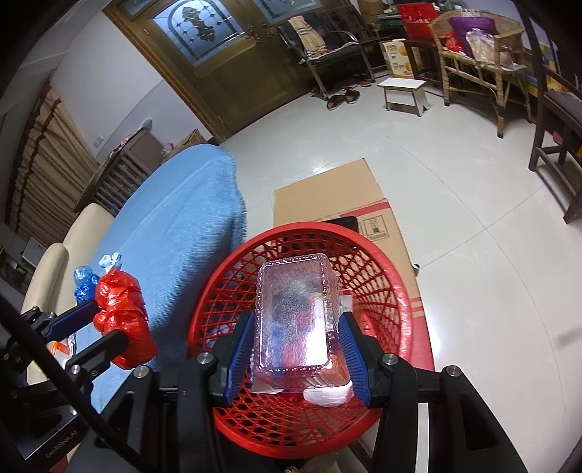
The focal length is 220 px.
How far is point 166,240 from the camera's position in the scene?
0.277 m

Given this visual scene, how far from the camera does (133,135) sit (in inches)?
62.32

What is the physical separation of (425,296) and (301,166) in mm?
1039

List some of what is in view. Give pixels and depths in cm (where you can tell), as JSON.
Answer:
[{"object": "basket", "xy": [397, 287], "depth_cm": 16.3}, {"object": "clear plastic clamshell box", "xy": [297, 313]}]

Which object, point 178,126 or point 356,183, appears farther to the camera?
point 178,126

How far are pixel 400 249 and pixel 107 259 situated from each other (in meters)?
0.564

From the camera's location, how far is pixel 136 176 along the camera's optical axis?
1684 mm

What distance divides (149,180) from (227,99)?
198.7 cm

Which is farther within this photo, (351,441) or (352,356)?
(351,441)

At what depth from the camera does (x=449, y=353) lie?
506 millimetres

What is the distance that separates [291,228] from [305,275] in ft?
0.424

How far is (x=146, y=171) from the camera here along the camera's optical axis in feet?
5.572

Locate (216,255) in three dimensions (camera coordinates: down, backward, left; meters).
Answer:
(-0.001, -0.267, 0.096)

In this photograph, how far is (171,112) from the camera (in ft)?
5.959

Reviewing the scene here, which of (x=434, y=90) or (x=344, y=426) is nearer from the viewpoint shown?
(x=344, y=426)

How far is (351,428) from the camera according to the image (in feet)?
0.397

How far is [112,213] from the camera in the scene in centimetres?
185.6

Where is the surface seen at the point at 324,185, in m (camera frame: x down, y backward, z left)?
(-0.149, -0.447, -0.062)
